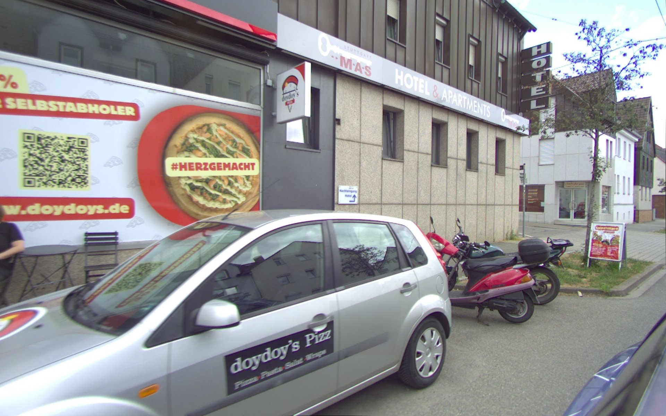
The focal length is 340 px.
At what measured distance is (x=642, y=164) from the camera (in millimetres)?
31848

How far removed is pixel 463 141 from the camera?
36.8 feet

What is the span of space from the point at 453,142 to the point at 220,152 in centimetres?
757

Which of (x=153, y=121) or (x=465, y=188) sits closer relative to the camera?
(x=153, y=121)

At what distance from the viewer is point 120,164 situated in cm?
512

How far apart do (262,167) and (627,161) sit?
32.4 metres

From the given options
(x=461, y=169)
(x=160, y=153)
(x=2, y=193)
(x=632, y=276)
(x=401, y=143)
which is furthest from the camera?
(x=461, y=169)

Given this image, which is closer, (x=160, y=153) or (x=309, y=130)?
(x=160, y=153)

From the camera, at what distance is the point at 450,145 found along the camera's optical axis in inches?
419

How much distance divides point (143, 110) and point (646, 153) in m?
42.1

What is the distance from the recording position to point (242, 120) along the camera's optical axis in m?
6.34

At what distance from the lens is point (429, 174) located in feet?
32.9

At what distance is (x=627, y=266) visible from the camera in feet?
25.5

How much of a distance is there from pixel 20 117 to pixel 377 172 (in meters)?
6.63

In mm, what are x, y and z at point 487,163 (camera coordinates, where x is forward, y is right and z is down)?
(12251, 5668, -1407)

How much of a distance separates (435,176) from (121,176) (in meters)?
8.02

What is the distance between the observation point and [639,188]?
3213 cm

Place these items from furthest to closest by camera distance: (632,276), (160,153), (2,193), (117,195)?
(632,276) → (160,153) → (117,195) → (2,193)

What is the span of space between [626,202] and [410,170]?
91.1 ft

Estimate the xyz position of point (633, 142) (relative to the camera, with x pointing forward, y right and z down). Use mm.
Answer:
(28760, 25454, -4941)

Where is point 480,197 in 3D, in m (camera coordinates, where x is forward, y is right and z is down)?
(11.98, 5.29, -0.21)

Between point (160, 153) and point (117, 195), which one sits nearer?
point (117, 195)

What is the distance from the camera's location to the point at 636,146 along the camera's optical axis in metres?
29.5
